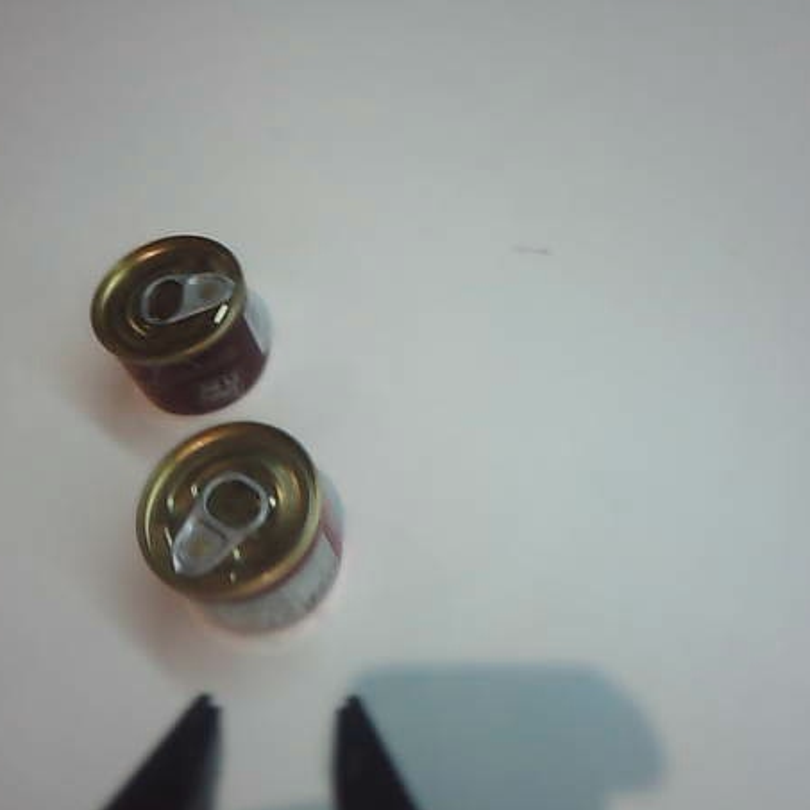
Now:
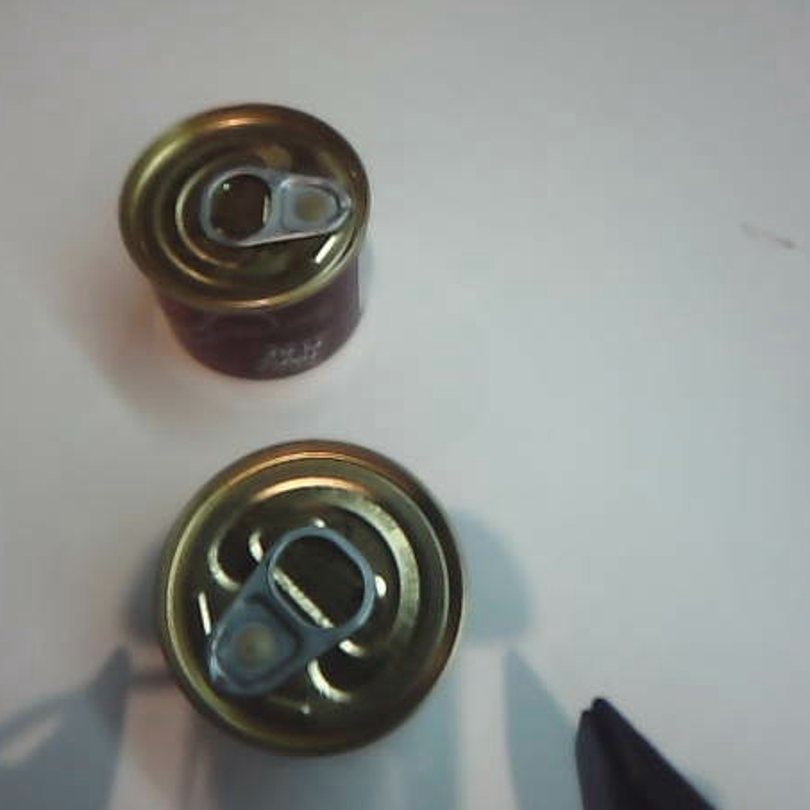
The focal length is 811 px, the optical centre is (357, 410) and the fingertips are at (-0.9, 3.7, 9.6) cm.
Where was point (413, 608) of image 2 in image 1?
[292, 507]
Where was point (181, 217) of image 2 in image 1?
[130, 314]
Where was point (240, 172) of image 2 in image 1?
[163, 280]
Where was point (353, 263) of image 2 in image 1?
[240, 318]
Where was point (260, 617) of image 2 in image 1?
[201, 531]
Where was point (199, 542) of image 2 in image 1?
[161, 496]
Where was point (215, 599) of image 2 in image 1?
[173, 527]
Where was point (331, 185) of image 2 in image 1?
[219, 275]
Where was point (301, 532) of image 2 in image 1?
[222, 479]
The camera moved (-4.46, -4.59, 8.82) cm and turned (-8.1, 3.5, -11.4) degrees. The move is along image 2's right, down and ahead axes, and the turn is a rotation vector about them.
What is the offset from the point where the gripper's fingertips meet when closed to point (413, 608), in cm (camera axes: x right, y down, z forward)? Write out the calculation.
Match in image 1: (292, 507)
Lens distortion: small
Corrected for the turn = (292, 507) rotated by (8.1, -3.5, 11.4) degrees = (236, 373)
Parallax in y = 373 - 608 = -235 px
Pixels from centre = 373 - 410 = -37 px
Depth = (focal length · move down - pixels from centre · move ahead) / parallax = (811 · (-4.59) - (-37) · 8.82) / (-235) = (-3722.49 - (-326.34)) / (-235) = -3396.15 / (-235) = 14.5 cm
Right of the camera = (x - centre x) · depth / focal length = (413 - 357) · 14.5 / 811 = 1.0 cm
Down from the camera = (y - centre y) · depth / focal length = (608 - 410) · 14.5 / 811 = 3.5 cm
Offset = (right, down, depth) - fingertips = (1.0, 3.5, 14.5) - (-0.9, 3.7, 9.6) = (1.9, -0.2, 4.9) cm
If I closed now, would that point be between the fingertips? no
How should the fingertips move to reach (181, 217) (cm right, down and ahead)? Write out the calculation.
Match in image 1: (130, 314)
Lens distortion: small
Corrected for the turn = (130, 314) rotated by (8.1, -3.5, 11.4) degrees = (104, 142)
Parallax in x = 104 - 181 = -77 px
Pixels from centre = 104 - 357 = -253 px
Depth = (focal length · move right - pixels from centre · move ahead) / parallax = (811 · (-4.46) - (-253) · 8.82) / (-77) = (-3617.06 - (-2231.46)) / (-77) = -1385.6 / (-77) = 18.0 cm
Right of the camera = (x - centre x) · depth / focal length = (181 - 357) · 18.0 / 811 = -3.9 cm
Down from the camera = (y - centre y) · depth / focal length = (217 - 410) · 18.0 / 811 = -4.3 cm
Offset = (right, down, depth) - fingertips = (-3.9, -4.3, 18.0) - (-0.9, 3.7, 9.6) = (-3.0, -8.0, 8.4) cm
If I closed now, would that point be between the fingertips? no
